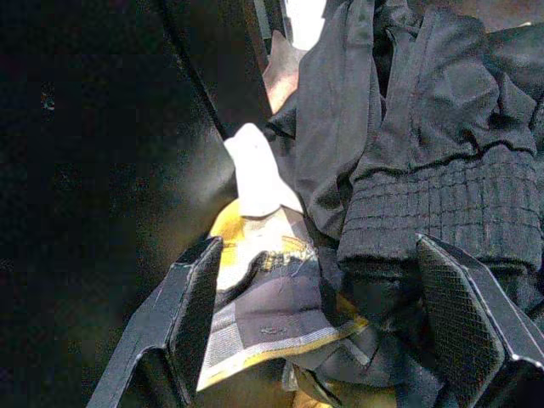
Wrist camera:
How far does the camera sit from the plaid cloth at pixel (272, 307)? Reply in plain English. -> Measured from the camera, the plaid cloth at pixel (272, 307) is 18.0 cm away.
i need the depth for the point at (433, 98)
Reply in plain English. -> Relative to the camera, the point at (433, 98) sits at a depth of 15.4 cm.
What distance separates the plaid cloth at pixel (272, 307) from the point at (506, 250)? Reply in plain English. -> Between the plaid cloth at pixel (272, 307) and the point at (506, 250), the distance is 10.9 cm.
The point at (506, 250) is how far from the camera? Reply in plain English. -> Looking through the camera, the point at (506, 250) is about 11.3 cm away.
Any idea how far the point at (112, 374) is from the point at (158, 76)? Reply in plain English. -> A straight line from the point at (112, 374) to the point at (158, 76) would be 15.5 cm long.
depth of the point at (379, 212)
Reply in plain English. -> The camera is separated from the point at (379, 212) by 14.6 cm.
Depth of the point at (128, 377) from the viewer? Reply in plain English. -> Along the camera's viewing axis, the point at (128, 377) is 6.3 cm out.
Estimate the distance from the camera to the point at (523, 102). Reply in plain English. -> The camera's distance to the point at (523, 102) comes out to 14.4 cm.
